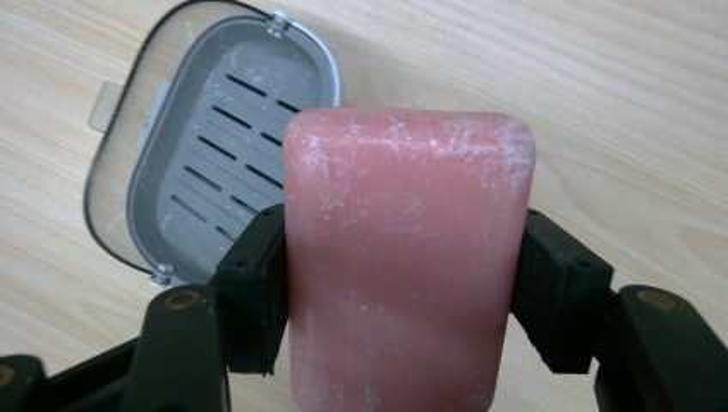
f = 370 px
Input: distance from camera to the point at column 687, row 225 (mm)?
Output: 192 millimetres
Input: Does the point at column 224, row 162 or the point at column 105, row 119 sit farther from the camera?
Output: the point at column 105, row 119
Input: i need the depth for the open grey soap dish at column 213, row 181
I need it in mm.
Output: 177 millimetres
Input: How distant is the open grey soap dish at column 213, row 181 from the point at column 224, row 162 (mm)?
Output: 10 millimetres
